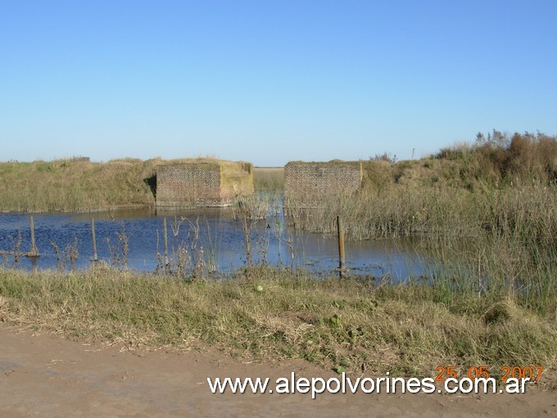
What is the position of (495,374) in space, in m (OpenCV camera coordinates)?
(1.65, 1.25, 4.45)

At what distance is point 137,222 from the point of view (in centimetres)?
2333

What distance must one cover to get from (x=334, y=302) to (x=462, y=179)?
1965 centimetres

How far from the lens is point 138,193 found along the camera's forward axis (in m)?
33.8

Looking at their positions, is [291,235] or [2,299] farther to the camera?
[291,235]

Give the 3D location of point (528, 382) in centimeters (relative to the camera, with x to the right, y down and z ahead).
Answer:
(184, 127, 432)

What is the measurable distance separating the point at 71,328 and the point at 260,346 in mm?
2021

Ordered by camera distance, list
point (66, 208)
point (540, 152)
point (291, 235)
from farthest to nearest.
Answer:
point (66, 208) → point (540, 152) → point (291, 235)

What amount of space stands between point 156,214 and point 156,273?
62.2 ft

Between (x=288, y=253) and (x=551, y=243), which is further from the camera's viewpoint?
(x=288, y=253)

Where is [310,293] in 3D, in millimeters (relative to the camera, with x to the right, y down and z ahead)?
(386, 1027, 7199)

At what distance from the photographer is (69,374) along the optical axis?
15.4 feet

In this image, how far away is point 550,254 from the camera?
845cm

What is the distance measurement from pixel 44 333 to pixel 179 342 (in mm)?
1475

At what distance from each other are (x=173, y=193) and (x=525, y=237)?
80.1 feet

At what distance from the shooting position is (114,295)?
695 cm

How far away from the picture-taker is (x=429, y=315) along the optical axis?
586 cm

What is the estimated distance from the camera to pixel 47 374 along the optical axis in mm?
4727

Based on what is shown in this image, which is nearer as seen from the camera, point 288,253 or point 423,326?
point 423,326

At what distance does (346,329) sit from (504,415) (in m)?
1.83

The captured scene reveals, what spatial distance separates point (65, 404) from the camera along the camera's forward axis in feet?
13.4

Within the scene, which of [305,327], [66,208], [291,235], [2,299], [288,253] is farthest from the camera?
[66,208]

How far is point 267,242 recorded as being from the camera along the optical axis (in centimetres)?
970
